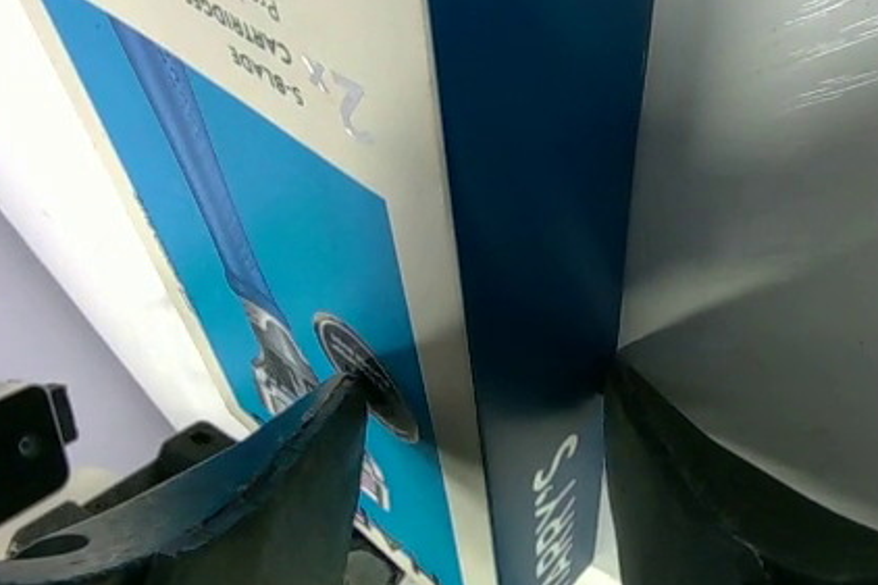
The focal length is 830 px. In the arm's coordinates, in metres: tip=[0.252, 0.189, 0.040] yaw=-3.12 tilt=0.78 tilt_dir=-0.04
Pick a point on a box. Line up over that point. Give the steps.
Box: pixel (336, 9)
Where the gripper would land: (484, 387)
Offset right in the picture ≈ 0.004 m
Offset up in the picture ≈ 0.084 m
Picture right, in the arm's axes = (cos(yaw), sin(yaw)) = (cos(-3.12), sin(-3.12)) = (-1.000, -0.022)
Picture up, in the arm's axes = (-sin(yaw), cos(yaw)) = (0.022, -1.000)
Move = offset right × picture right + offset up × picture up = 0.004 × (-1.000, -0.022) + 0.084 × (0.022, -1.000) = (-0.002, -0.084) m
New position = tip + move = (0.252, 0.189) + (-0.002, -0.084) = (0.250, 0.105) m
Length of the move = √((-0.002)² + (-0.084)²) = 0.084 m
Lined up to begin with (within 0.02 m)? 0.084 ≥ 0.02, so no
